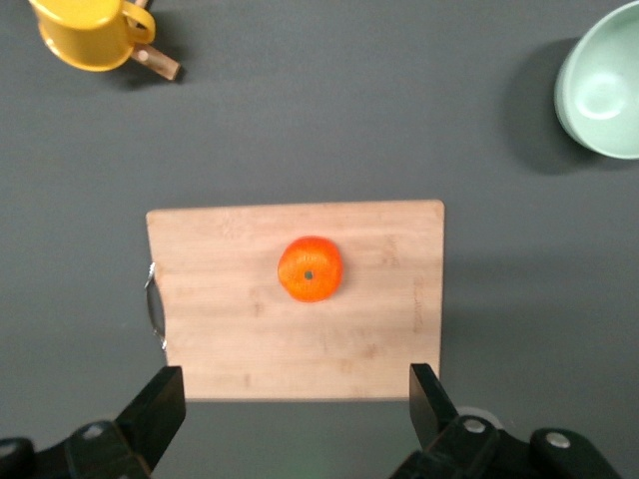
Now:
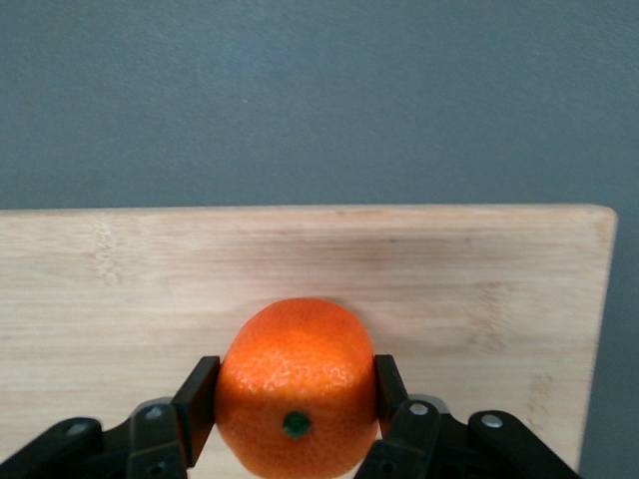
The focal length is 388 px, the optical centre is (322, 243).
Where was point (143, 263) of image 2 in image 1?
[242, 229]
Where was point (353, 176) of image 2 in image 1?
[330, 190]
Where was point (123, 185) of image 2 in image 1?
[232, 196]
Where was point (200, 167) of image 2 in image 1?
[265, 187]
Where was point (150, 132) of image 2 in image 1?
[244, 173]
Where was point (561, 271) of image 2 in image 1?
[421, 229]
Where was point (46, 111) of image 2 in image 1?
[202, 166]
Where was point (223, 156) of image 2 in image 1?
[275, 183]
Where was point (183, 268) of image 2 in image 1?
[259, 231]
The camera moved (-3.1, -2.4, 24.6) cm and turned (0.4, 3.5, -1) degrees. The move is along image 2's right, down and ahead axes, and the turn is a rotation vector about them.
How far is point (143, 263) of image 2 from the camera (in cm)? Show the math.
Match in image 1: (242, 229)
Lens distortion: small
With the camera's turn undone = (242, 229) rotated by (-0.4, -3.5, 1) degrees = (217, 230)
Parallax in x = 217 - 143 = 74 px
Pixels from centre = 217 - 322 = -105 px
Depth = (focal length * move right - pixels from centre * move ahead) / parallax = (388 * (-3.1) - (-105) * 24.6) / 74 = (-1202.8 - (-2583)) / 74 = 1380.2 / 74 = 18.7 cm
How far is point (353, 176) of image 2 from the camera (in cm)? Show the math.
Match in image 1: (330, 190)
Lens distortion: small
With the camera's turn undone = (330, 190) rotated by (-0.4, -3.5, 1) degrees = (307, 193)
Parallax in x = 307 - 353 = -46 px
Pixels from centre = 307 - 322 = -15 px
Depth = (focal length * move right - pixels from centre * move ahead) / parallax = (388 * (-3.1) - (-15) * 24.6) / (-46) = (-1202.8 - (-369)) / (-46) = -833.8 / (-46) = 18.1 cm
